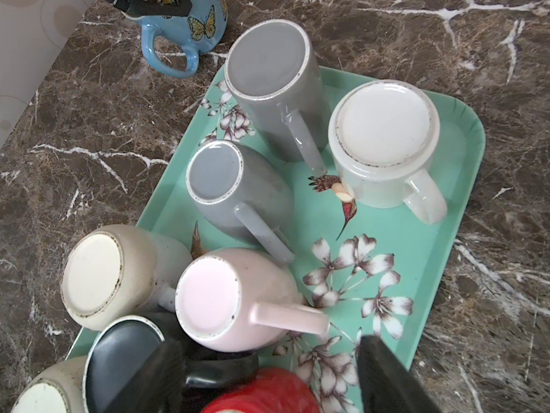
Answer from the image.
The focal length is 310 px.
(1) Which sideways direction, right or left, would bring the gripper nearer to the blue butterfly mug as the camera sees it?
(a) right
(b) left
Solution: b
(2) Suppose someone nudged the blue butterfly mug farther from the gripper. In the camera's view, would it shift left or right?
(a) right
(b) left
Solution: b
